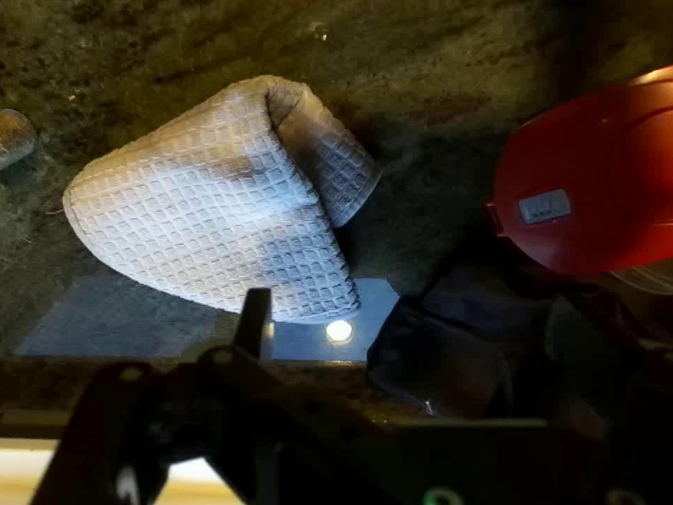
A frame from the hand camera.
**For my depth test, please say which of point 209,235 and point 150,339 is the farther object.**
point 150,339

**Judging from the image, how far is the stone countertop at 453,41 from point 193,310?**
around 14.4 inches

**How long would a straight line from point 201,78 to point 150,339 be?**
around 11.8 inches

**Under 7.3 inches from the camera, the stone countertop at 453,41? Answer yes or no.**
no

